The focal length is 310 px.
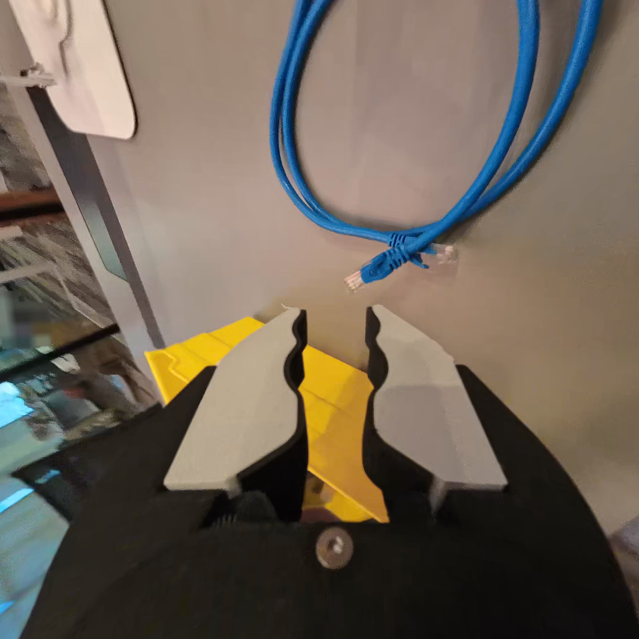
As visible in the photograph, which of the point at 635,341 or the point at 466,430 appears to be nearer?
the point at 466,430

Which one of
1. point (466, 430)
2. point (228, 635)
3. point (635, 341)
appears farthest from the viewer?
point (635, 341)

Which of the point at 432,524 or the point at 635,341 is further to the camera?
the point at 635,341

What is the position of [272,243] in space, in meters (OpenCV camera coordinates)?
(-0.039, -0.063, 0.263)

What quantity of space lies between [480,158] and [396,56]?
6.3 cm

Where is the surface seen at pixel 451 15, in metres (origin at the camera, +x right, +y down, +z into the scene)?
(0.056, -0.127, 0.133)

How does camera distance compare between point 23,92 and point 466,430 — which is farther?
point 23,92

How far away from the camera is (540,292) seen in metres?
0.154

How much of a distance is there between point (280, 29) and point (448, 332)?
20.1 centimetres

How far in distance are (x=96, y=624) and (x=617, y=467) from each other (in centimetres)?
24.3

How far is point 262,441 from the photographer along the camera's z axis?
0.229ft

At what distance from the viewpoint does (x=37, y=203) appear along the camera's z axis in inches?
62.99

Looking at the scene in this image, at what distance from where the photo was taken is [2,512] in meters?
4.707

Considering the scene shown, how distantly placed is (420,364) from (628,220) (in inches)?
4.61

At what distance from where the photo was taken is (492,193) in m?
0.144

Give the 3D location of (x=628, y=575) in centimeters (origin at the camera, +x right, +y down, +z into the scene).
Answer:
(22.8, 19.0, 20.3)

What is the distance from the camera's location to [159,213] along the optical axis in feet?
1.160

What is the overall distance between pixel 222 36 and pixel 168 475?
0.840 ft

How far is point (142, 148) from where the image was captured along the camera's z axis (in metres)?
0.318

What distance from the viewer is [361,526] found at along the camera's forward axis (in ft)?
0.162

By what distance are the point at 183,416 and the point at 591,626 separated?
0.084 meters

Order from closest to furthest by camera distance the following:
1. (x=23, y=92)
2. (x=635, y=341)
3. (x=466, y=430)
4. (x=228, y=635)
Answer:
1. (x=228, y=635)
2. (x=466, y=430)
3. (x=635, y=341)
4. (x=23, y=92)

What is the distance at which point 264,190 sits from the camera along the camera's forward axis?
0.243m
